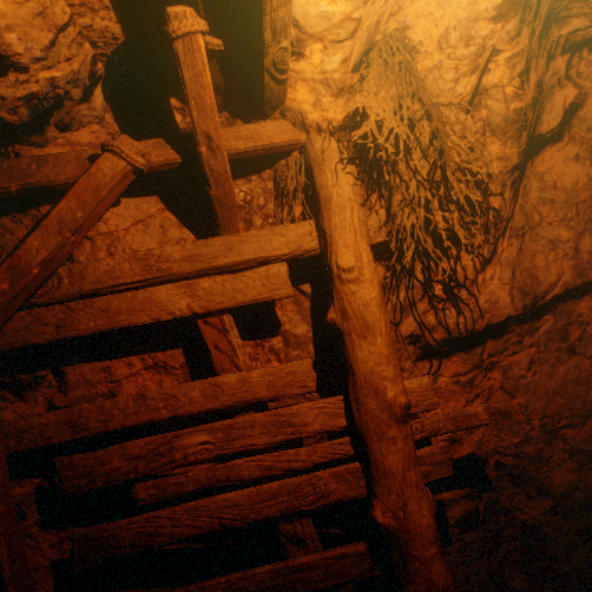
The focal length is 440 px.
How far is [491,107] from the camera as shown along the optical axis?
3.31 m

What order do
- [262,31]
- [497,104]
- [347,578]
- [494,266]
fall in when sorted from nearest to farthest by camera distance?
[262,31] → [347,578] → [497,104] → [494,266]

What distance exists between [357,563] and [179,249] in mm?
2520

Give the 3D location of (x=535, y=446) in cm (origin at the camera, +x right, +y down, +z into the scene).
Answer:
(211, 133, 372)

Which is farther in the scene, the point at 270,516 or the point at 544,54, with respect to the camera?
the point at 544,54

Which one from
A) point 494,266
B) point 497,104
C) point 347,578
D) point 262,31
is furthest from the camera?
point 494,266

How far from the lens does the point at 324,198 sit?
123 inches

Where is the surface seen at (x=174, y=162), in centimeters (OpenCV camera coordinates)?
(-82, -90, 316)

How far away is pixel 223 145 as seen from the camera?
299cm

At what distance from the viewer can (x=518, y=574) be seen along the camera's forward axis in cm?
355

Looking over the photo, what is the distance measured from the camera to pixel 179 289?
3.16 meters

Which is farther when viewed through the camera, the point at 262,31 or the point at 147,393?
the point at 147,393

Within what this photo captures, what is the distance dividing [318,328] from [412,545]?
1.74 metres

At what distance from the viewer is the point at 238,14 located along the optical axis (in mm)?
2810

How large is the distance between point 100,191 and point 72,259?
29.9 inches

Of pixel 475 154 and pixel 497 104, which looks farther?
pixel 497 104

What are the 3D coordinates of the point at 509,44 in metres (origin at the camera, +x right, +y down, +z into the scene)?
(1.40, -1.61, 3.02)

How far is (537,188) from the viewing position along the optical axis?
378 centimetres

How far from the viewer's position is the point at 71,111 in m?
3.13

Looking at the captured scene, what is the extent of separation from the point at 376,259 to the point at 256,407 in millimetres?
1506

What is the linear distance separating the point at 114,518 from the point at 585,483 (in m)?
3.99

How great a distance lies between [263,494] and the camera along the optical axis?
2939 millimetres

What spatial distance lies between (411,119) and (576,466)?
327 cm
